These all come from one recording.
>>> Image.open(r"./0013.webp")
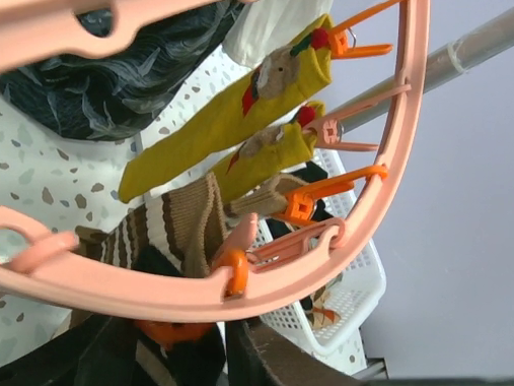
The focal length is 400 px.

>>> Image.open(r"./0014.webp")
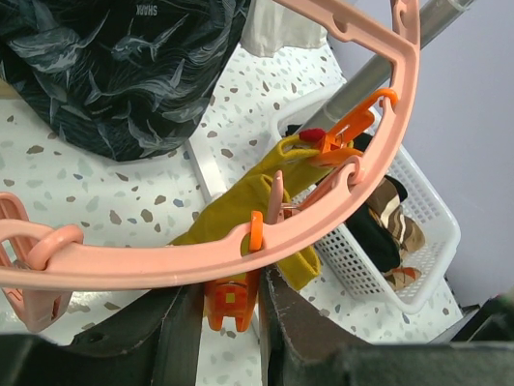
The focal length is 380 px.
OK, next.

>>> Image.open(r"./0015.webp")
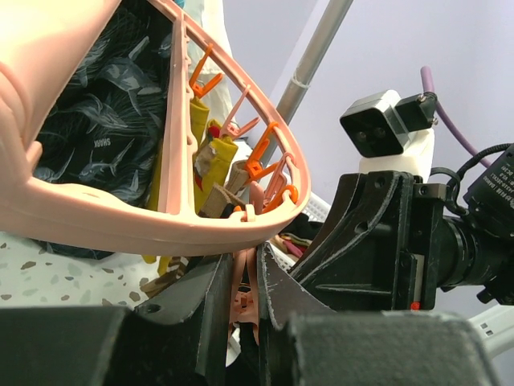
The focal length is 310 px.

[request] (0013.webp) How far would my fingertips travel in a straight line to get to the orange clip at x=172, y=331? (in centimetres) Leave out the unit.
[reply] 1.2
